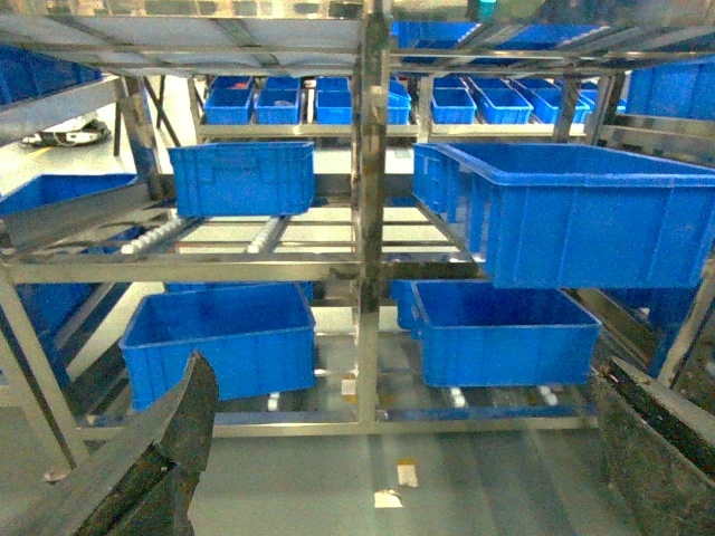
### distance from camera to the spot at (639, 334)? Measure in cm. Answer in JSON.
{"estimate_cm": 124.8}

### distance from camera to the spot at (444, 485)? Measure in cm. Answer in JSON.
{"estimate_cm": 118.7}

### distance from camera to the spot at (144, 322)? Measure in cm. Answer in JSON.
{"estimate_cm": 112.9}

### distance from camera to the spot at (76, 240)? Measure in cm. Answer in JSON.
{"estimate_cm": 99.7}

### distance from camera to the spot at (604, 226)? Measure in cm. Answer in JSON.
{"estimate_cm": 63.3}

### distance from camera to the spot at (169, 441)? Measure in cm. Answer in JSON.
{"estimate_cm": 8.3}

